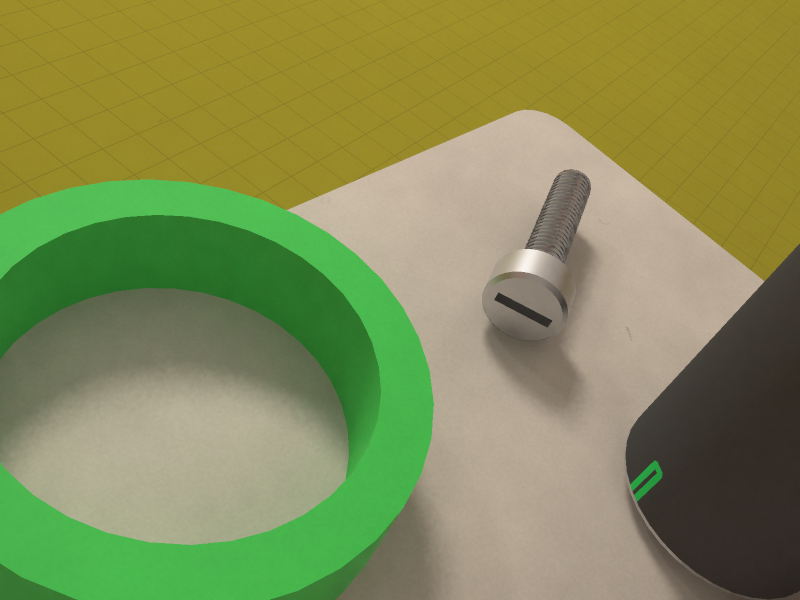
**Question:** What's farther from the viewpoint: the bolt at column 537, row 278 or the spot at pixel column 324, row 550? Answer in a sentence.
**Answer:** Between the bolt at column 537, row 278 and the spot at pixel column 324, row 550, the greater distance from the camera belongs to the bolt at column 537, row 278.

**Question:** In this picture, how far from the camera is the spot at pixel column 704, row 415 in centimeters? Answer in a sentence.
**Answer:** The camera depth at the spot at pixel column 704, row 415 is 17.7 cm.

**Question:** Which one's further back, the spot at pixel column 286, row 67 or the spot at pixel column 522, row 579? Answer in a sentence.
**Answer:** In this photo, of the spot at pixel column 286, row 67 and the spot at pixel column 522, row 579, the more distant one is the spot at pixel column 286, row 67.

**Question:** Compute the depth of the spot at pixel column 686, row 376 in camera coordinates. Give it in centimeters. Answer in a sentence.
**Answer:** Measured from the camera, the spot at pixel column 686, row 376 is 18.9 cm away.

